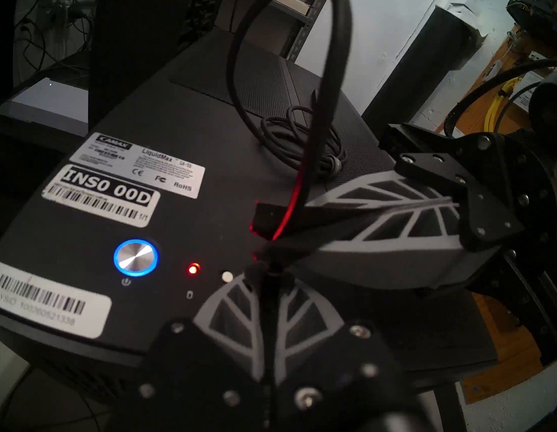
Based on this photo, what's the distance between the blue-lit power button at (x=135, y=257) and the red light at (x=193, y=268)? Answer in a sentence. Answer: Measured in 3D, the distance from the blue-lit power button at (x=135, y=257) to the red light at (x=193, y=268) is 25 mm.
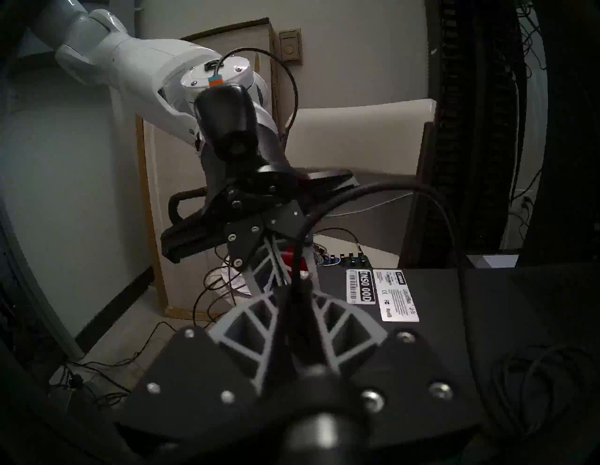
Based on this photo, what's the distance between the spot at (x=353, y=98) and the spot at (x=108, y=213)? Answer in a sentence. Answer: Measured in 3D, the distance from the spot at (x=353, y=98) to the spot at (x=108, y=213) is 1241 mm.
